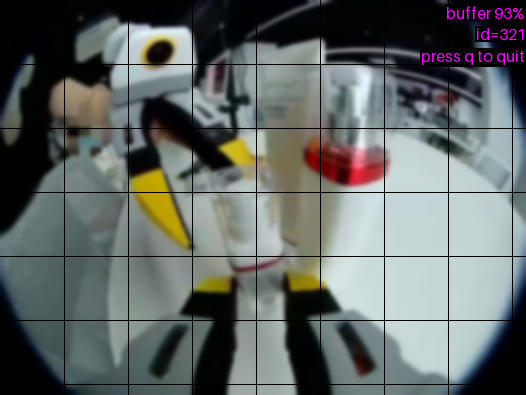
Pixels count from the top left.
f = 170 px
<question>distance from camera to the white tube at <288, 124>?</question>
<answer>~10.2 cm</answer>
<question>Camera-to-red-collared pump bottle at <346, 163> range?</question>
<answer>~6.2 cm</answer>
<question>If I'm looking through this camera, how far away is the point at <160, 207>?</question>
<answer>~8.1 cm</answer>
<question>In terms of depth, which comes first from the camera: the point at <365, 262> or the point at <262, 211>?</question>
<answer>the point at <262, 211></answer>
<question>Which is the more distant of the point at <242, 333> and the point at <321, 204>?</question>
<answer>the point at <242, 333></answer>
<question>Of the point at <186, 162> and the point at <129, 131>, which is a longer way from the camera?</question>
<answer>the point at <186, 162></answer>
